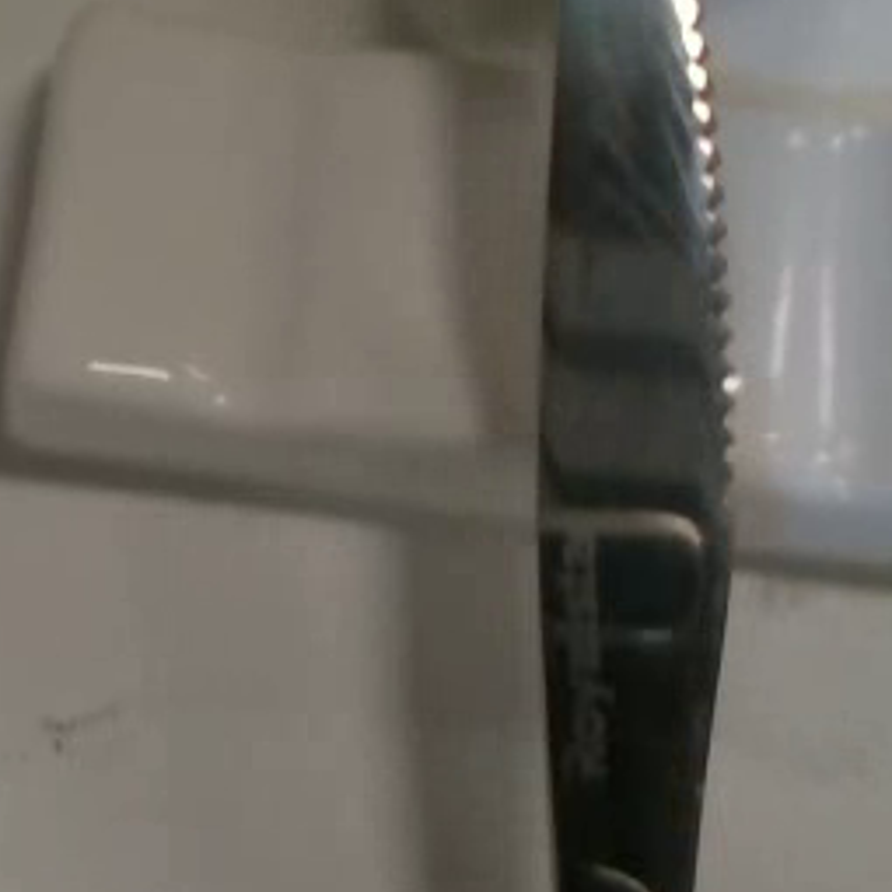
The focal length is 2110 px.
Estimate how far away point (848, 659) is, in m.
0.213
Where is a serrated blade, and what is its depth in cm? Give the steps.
Position in the image: (631, 260)
Endpoints: (543, 423), (725, 423)
Size in the image = 725 − 543 = 182 px
Actual size ≈ 1.4 cm
Depth = focal length × actual size / size in the image = 2110 × 1.4 / 182 = 16.2 cm
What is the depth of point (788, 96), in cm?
21.4
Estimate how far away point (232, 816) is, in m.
0.208
